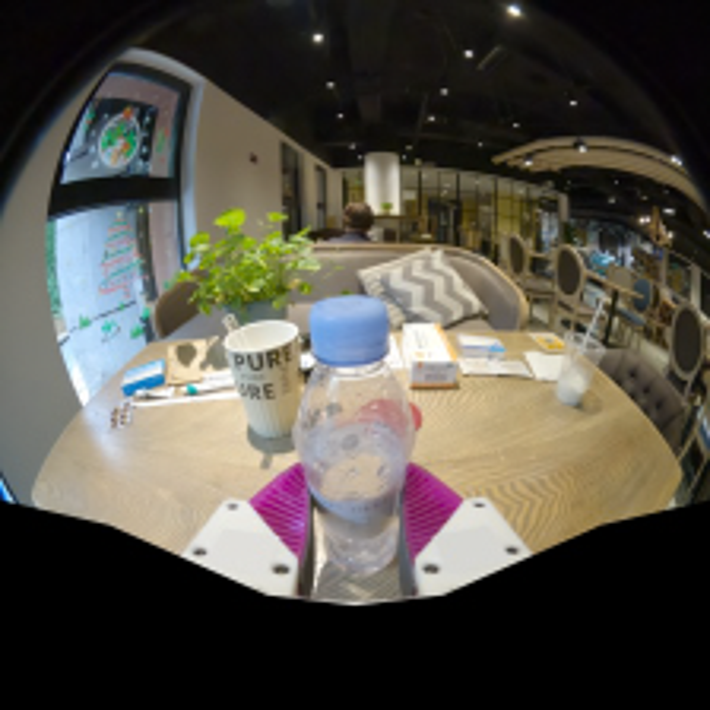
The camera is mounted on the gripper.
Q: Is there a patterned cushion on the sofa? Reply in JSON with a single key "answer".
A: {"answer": "yes"}
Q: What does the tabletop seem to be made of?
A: The tabletop seems to be made of wood.
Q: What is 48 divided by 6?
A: 48 divided by 6 is 8.
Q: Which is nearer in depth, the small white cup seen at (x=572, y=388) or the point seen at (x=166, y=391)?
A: the small white cup
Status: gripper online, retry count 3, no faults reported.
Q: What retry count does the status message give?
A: The retry count is 3.
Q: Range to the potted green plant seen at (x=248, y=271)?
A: 454 millimetres
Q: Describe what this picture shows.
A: A gripper holds a clear bottle at a table in a café-like room, with a printed cup, a leafy plant, small boxes and a sofa beyond.
